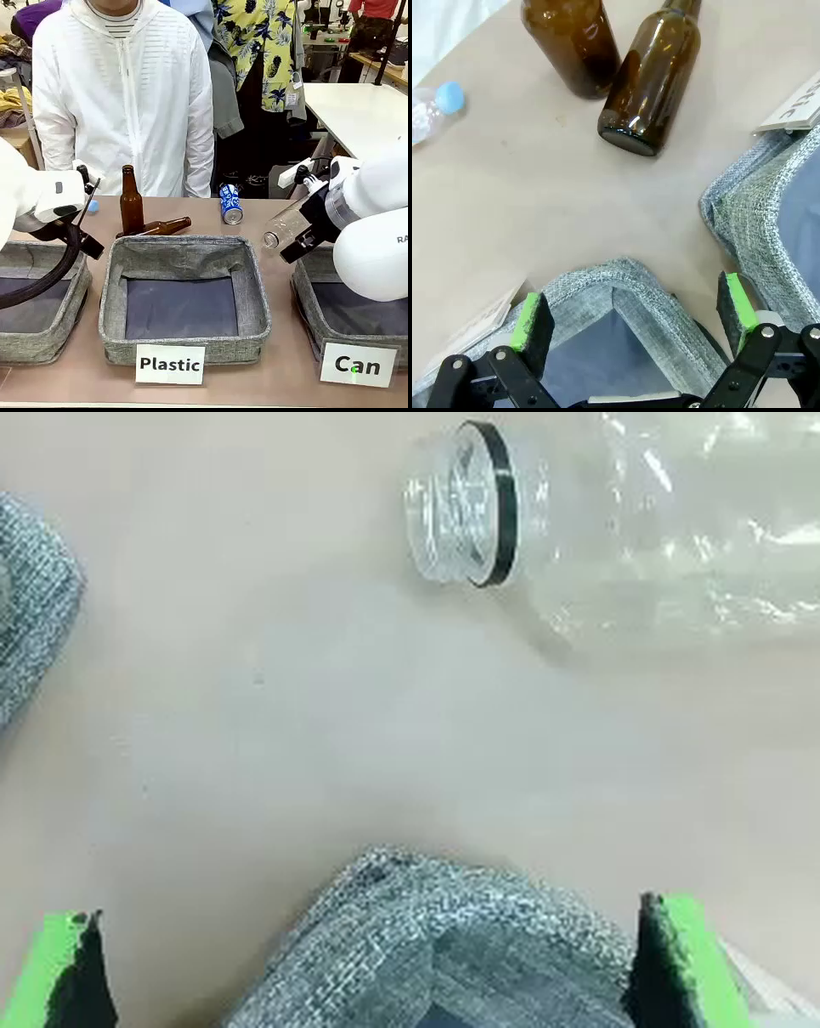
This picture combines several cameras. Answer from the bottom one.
Looking through the camera, the point at <383, 543> is about 27 cm away.
The distance of the point at <66, 430> from the point at <108, 763> is about 9 cm.
The point at <585, 820> sits 28 cm from the camera.
Seen from the camera, the point at <66, 430> lies at a depth of 26 cm.
The camera is separated from the point at <108, 763> by 25 cm.
Between the point at <779, 619> and the point at <188, 745>, the lens is nearest to the point at <188, 745>.
